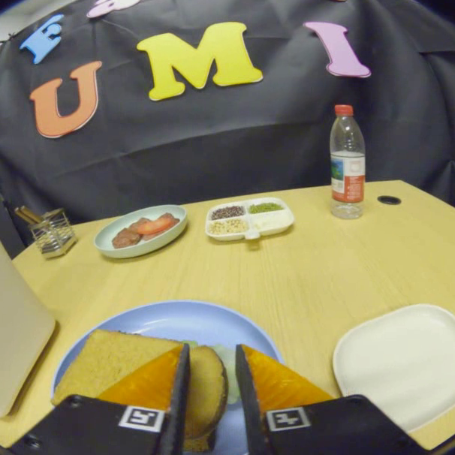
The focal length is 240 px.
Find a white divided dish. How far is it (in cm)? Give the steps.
Pixel: (250, 219)
Opposite edges: (204, 227), (292, 212)
Size in the image = √((292 − 204)² + (227 − 212)²) = 89 px
Real size ≈ 16.9 cm
Distance = focal length × real size / size in the image = 240 × 16.9 / 89 = 45.6 cm
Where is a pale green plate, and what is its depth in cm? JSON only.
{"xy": [141, 231], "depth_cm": 47.4}
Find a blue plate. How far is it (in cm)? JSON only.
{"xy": [187, 321], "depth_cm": 22.7}
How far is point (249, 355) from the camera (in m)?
0.12
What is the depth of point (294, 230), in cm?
41.5
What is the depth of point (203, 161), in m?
0.70
